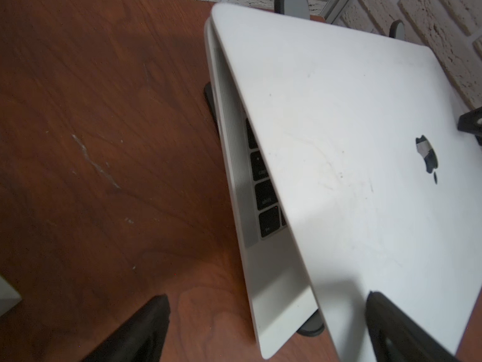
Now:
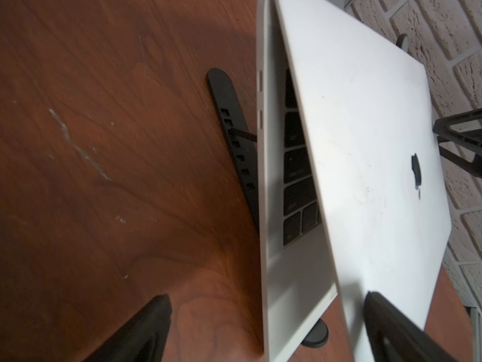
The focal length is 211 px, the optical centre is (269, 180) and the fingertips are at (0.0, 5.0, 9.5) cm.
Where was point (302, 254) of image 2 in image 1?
[286, 245]
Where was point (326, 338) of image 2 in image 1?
[322, 327]
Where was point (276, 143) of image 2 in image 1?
[241, 146]
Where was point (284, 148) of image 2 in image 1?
[249, 149]
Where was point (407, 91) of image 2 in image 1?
[406, 75]
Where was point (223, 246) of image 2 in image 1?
[220, 241]
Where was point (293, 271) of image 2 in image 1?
[279, 262]
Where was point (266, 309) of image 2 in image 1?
[251, 299]
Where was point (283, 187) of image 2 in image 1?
[253, 184]
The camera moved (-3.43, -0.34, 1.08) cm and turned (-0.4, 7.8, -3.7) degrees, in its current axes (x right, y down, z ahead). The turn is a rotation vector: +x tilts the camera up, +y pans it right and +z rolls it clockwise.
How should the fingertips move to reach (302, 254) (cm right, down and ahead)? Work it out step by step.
Same point in image 1: (286, 245)
Lens distortion: small
Corrected for the turn = (286, 245) rotated by (0.4, -7.8, 3.7) degrees = (253, 243)
Disparity in x = 253 − 302 = -49 px
Pixels from centre = 253 − 269 = -16 px
Depth = (focal length × move right − pixels from centre × move ahead) / disparity = (211 × (-3.43) − (-16) × 1.08) / (-49) = (-723.73 − (-17.28)) / (-49) = -706.45 / (-49) = 14.4 cm
Right of the camera ≈ 2.3 cm
Down from the camera ≈ 4.8 cm
From the fingertips = (right, down, depth) − fingertips = (2.3, 4.8, 14.4) − (0.0, 5.0, 9.5) = (2.3, -0.2, 4.9) cm
Is that point where the fingertips would close? no
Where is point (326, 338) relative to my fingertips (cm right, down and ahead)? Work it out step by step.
Same point in image 1: (322, 327)
Lens distortion: small
Corrected for the turn = (322, 327) rotated by (0.4, -7.8, 3.7) degrees = (283, 324)
Disparity in x = 283 − 326 = -43 px
Pixels from centre = 283 − 269 = 14 px
Depth = (focal length × move right − pixels from centre × move ahead) / disparity = (211 × (-3.43) − 14 × 1.08) / (-43) = (-723.73 − 15.12) / (-43) = -738.85 / (-43) = 17.2 cm
Right of the camera ≈ 4.7 cm
Down from the camera ≈ 12.1 cm
From the fingertips = (right, down, depth) − fingertips = (4.7, 12.1, 17.2) − (0.0, 5.0, 9.5) = (4.7, 7.1, 7.7) cm
Is that point where the fingertips would close? no
